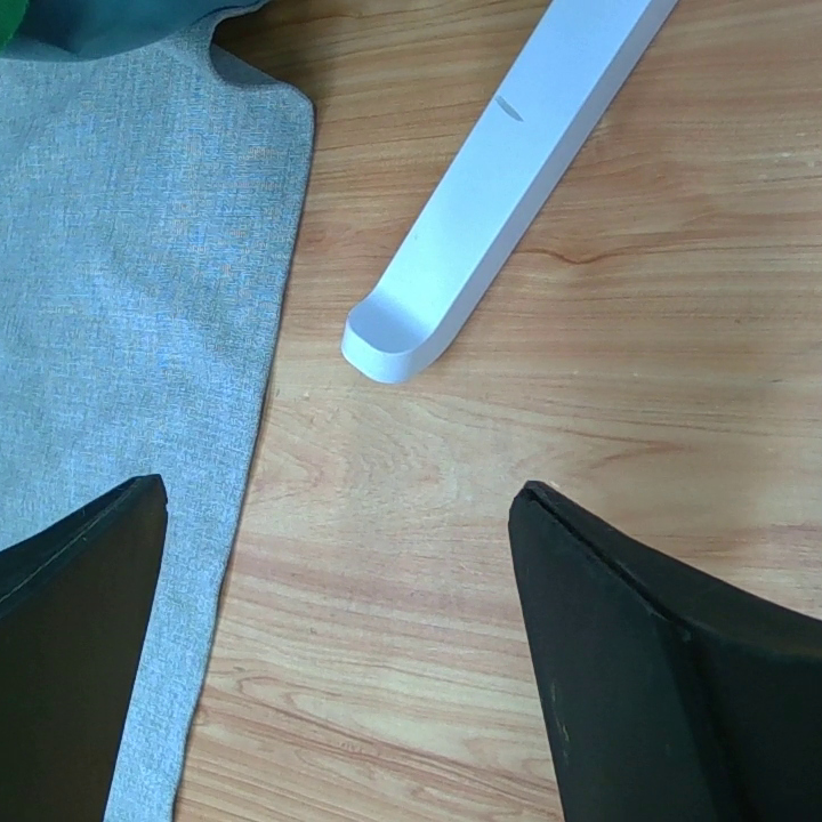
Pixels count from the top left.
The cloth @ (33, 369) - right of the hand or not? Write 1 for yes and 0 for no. 0
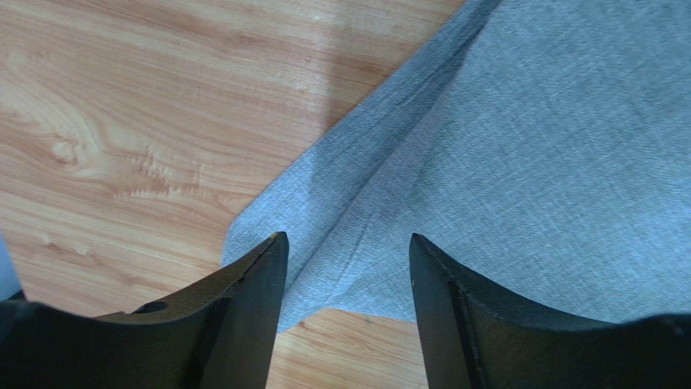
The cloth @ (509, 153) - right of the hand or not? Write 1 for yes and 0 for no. 1
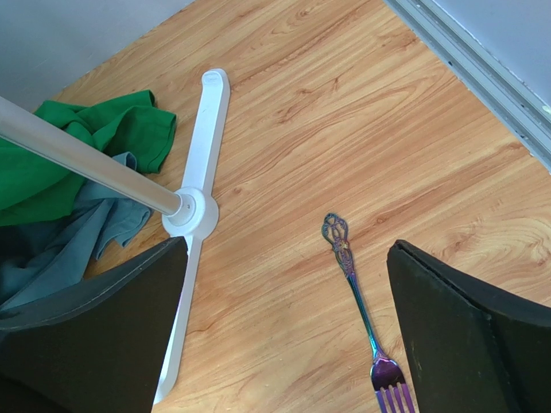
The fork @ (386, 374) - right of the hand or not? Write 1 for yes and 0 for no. 1
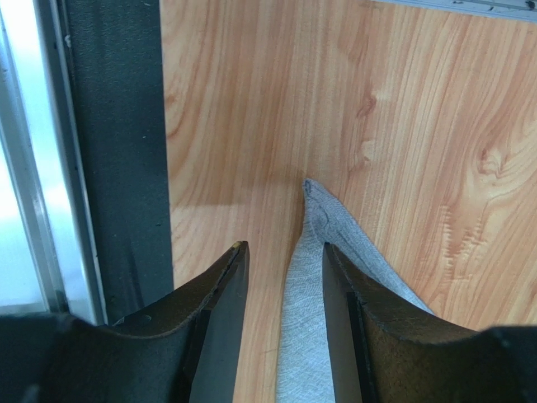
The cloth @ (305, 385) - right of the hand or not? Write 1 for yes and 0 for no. 1
